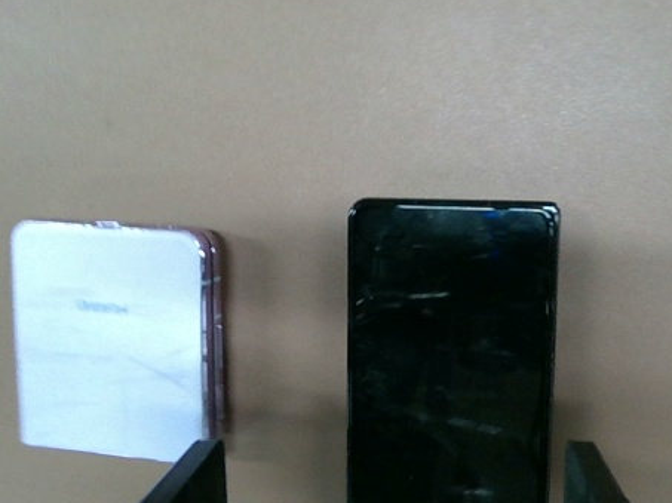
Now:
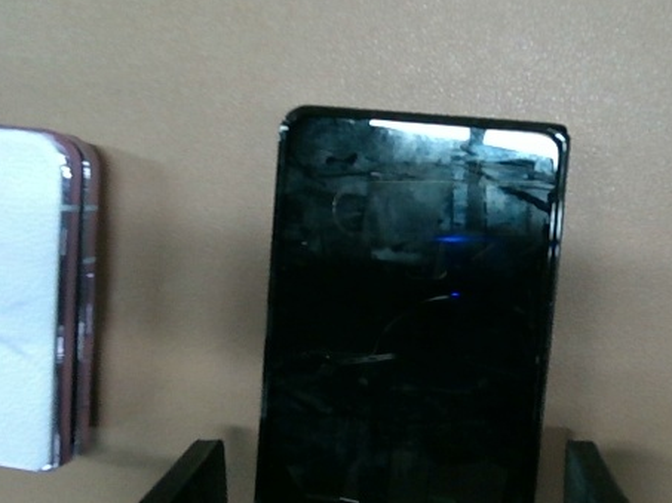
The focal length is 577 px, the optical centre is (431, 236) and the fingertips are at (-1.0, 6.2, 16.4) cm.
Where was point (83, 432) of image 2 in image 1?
[222, 437]
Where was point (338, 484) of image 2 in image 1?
[407, 468]
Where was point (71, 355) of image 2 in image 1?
[212, 383]
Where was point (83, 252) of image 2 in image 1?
[215, 311]
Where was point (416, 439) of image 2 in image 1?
[459, 434]
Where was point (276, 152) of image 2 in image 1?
[347, 228]
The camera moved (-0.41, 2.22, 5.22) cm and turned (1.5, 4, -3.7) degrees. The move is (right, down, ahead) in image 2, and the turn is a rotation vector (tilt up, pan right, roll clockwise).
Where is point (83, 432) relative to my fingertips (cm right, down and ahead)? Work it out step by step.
Match in image 1: (222, 437)
Lens distortion: small
Corrected for the turn = (222, 437) rotated by (-1.5, -4, 3.7) degrees = (159, 444)
Parallax in x = 159 − 83 = 76 px
Pixels from centre = 159 − 431 = -272 px
Depth = (focal length × move right − pixels from centre × move ahead) ÷ parallax = (577 × (-0.41) − (-272) × 5.22) ÷ 76 = (-236.57 − (-1419.84)) ÷ 76 = 1183.27 ÷ 76 = 15.6 cm
Right of the camera ≈ -9.6 cm
Down from the camera ≈ 5.3 cm
Offset = (right, down, depth) − fingertips = (-9.6, 5.3, 15.6) − (-1.0, 6.2, 16.4) = (-8.6, -0.9, -0.8) cm
Between the fingers? no
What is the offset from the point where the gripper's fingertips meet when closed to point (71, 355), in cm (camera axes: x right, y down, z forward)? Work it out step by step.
Match in image 1: (212, 383)
Lens distortion: small
Corrected for the turn = (212, 383) rotated by (-1.5, -4, 3.7) degrees = (153, 388)
Parallax in x = 153 − 71 = 82 px
Pixels from centre = 153 − 431 = -278 px
Depth = (focal length × move right − pixels from centre × move ahead) ÷ parallax = (577 × (-0.41) − (-278) × 5.22) ÷ 82 = (-236.57 − (-1451.16)) ÷ 82 = 1214.59 ÷ 82 = 14.8 cm
Right of the camera = (x − centre x) × depth ÷ focal length = (71 − 431) × 14.8 ÷ 577 = -9.2 cm
Down from the camera = (y − centre y) × depth ÷ focal length = (355 − 236) × 14.8 ÷ 577 = 3.1 cm
Offset = (right, down, depth) − fingertips = (-9.2, 3.1, 14.8) − (-1.0, 6.2, 16.4) = (-8.2, -3.1, -1.6) cm
Between the fingers? no
